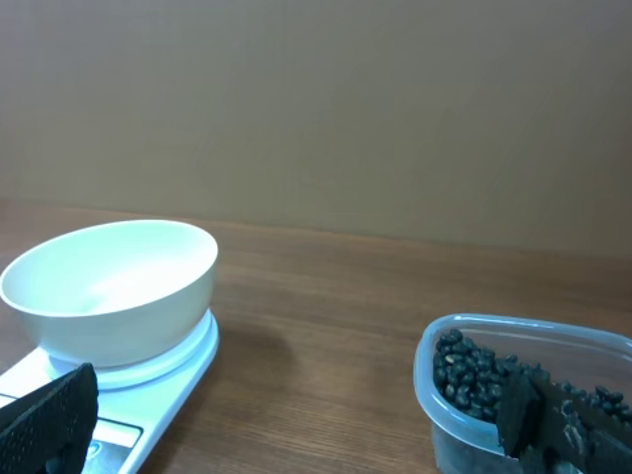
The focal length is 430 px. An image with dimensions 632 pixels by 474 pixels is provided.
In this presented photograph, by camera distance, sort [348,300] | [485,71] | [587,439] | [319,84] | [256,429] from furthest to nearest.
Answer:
[319,84], [485,71], [348,300], [256,429], [587,439]

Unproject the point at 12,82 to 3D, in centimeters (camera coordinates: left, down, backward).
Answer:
(50.6, -25.8, -69.1)

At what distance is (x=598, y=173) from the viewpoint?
1.744ft

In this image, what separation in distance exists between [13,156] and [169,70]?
37.5 centimetres

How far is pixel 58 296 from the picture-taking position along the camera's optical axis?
360 millimetres

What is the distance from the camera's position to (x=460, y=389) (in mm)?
265

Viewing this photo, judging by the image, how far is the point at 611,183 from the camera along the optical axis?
53.3 centimetres

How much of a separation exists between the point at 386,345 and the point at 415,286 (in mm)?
118

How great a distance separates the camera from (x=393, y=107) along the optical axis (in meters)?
0.560

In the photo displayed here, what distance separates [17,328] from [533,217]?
2.055 feet

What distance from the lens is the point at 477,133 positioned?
547 mm

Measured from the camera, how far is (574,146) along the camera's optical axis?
52.6cm

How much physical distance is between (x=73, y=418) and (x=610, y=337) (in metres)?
0.336

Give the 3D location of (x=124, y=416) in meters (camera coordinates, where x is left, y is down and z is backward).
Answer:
(0.135, 0.127, -0.297)

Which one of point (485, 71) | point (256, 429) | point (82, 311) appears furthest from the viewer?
point (485, 71)

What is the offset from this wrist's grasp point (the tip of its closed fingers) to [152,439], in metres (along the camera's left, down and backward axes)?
(0.109, 0.103, -0.191)

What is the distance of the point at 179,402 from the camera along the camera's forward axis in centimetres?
32.1

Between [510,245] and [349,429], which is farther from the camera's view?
[510,245]

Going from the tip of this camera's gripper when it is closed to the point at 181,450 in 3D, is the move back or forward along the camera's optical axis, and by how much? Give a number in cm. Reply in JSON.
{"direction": "forward", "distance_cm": 20.5}

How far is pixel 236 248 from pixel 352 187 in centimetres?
18.7

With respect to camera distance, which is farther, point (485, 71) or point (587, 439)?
point (485, 71)

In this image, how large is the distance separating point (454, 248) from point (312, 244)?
19.8cm

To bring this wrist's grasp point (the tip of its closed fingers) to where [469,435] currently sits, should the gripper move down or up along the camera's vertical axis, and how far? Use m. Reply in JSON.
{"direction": "down", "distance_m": 0.073}

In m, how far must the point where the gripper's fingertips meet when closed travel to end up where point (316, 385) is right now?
0.280

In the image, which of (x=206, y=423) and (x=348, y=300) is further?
(x=348, y=300)

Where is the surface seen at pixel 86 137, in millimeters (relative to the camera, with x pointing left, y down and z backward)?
(384, -166, -700)

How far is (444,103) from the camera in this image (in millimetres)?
542
